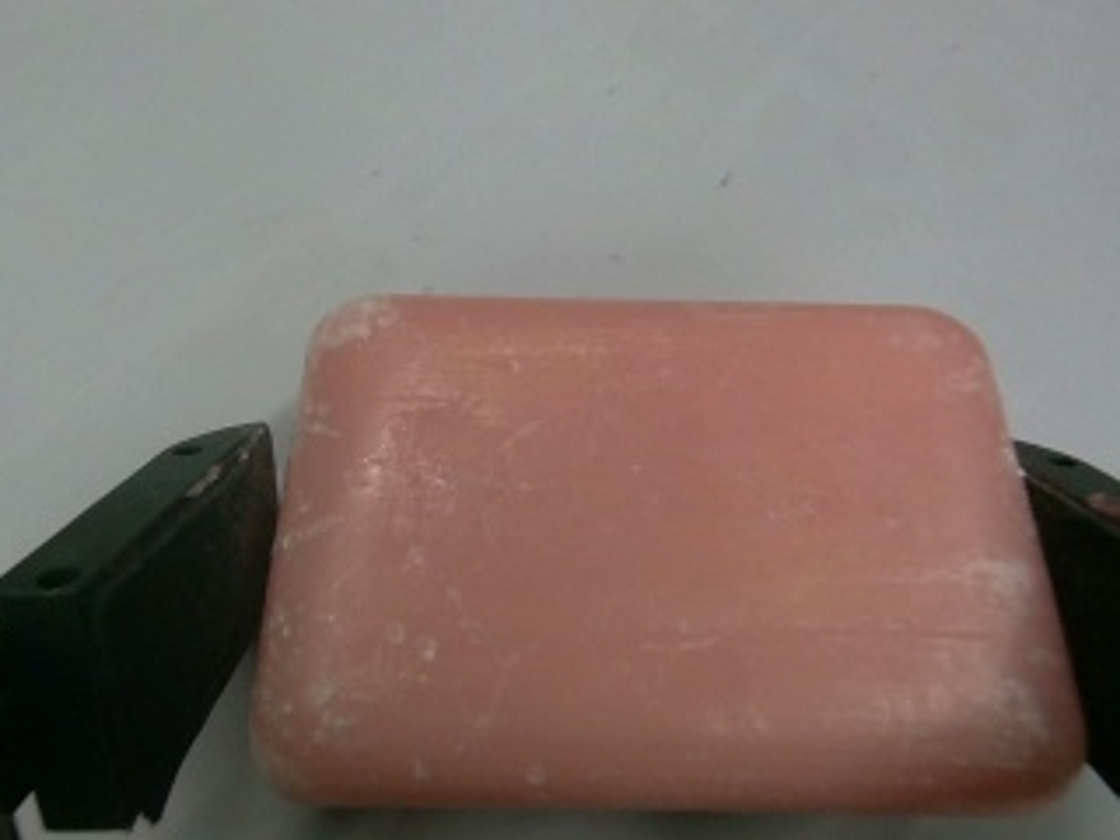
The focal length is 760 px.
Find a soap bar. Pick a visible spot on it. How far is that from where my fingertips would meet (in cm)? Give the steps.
Where the fingertips would meet: pixel (597, 470), depth ≈ 11.4 cm
Soap bar: pixel (656, 561), depth ≈ 6.5 cm
Ahead = object depth − fingertip depth = 6.5 − 11.4 = -4.9 cm
Right of the fingertips ≈ 0.1 cm
Down from the fingertips ≈ 0.5 cm
Total distance = √(ahead² + right² + down²) = √((-4.9)² + 0.1² + 0.5²) = 4.9 cm
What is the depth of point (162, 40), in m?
0.139
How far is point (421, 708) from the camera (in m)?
0.060
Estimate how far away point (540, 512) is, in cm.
6.6
